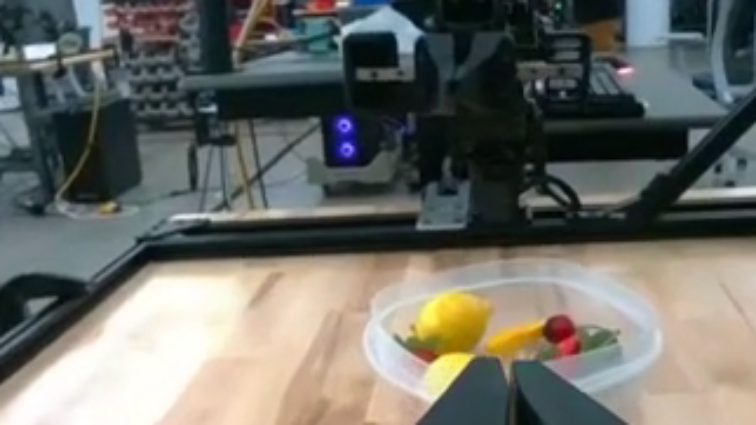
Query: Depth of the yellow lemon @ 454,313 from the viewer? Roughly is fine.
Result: 46 cm.
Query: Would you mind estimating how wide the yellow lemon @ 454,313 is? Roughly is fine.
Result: 4 cm.
